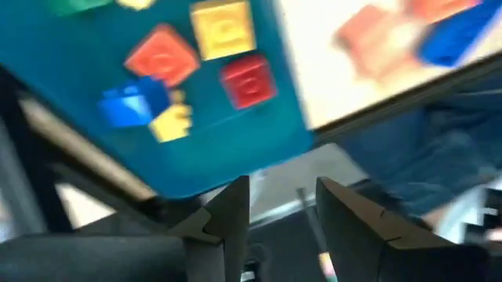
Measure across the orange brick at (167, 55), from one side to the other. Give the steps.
Physical span ≈ 3.3 cm
Edge pixels: (150, 74), (183, 40)
Span in the image = √((183 − 150)² + (74 − 40)²) = 47 px
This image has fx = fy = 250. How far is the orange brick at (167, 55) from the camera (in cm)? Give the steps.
Depth = focal length × physical span ÷ span in the image = 250 × 3.3 ÷ 47 = 17.6 cm
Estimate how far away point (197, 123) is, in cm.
24.1
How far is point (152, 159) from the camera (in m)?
0.225
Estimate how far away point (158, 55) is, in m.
0.167
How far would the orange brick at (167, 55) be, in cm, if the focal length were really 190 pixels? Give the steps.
Depth = focal length × physical span ÷ span in the image = 190 × 3.3 ÷ 47 = 13.3 cm
